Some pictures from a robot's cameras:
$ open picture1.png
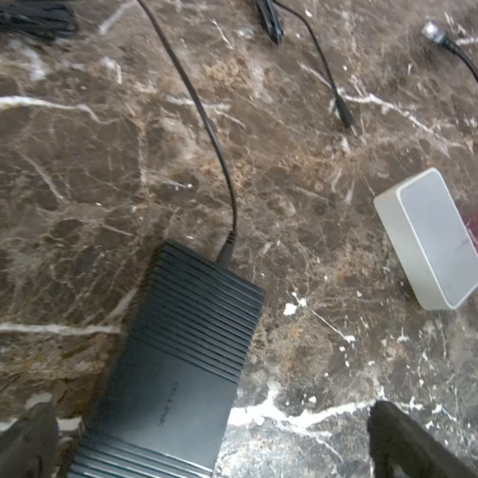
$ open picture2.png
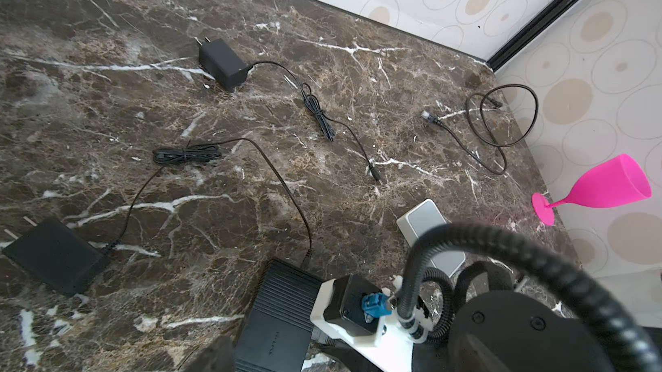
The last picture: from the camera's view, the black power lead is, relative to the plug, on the right.
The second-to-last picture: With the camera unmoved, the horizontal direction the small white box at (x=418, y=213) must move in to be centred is left.
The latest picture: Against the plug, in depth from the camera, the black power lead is farther.
